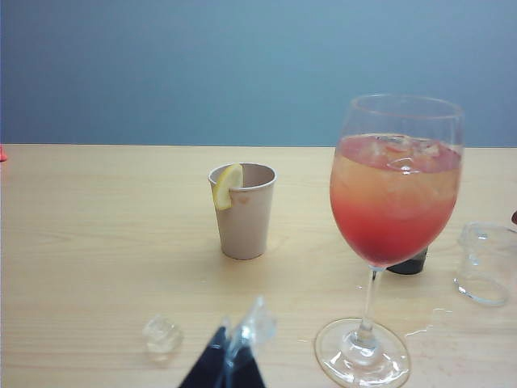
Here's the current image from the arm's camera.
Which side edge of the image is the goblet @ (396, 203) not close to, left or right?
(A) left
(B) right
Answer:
(A) left
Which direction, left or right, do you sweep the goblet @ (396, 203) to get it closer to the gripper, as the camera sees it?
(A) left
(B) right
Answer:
(A) left
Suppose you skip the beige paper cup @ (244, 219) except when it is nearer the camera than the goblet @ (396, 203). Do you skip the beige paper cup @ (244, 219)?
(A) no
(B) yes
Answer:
(B) yes
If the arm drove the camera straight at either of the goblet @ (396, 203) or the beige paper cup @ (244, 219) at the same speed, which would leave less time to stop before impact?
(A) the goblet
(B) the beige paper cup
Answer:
(A) the goblet
